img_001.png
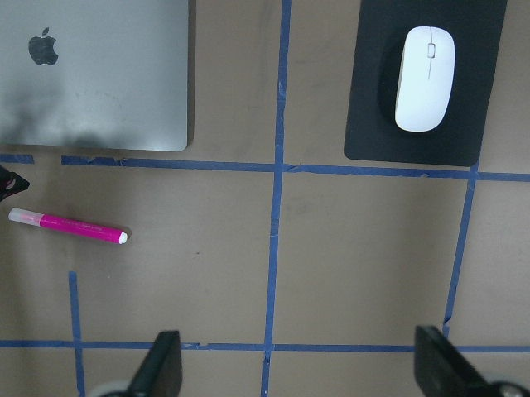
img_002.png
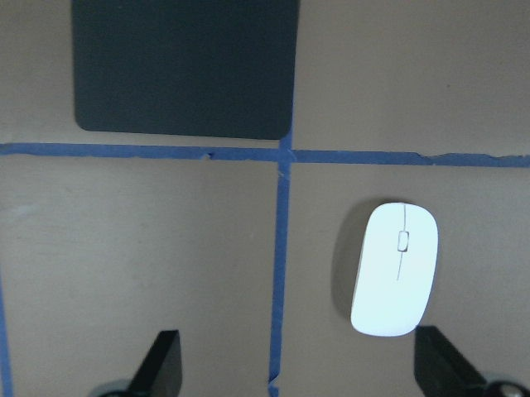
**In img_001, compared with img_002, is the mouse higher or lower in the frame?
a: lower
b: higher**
b

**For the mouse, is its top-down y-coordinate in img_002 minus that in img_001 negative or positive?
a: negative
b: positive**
b

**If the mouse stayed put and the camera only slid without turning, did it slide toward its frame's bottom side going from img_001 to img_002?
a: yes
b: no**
b

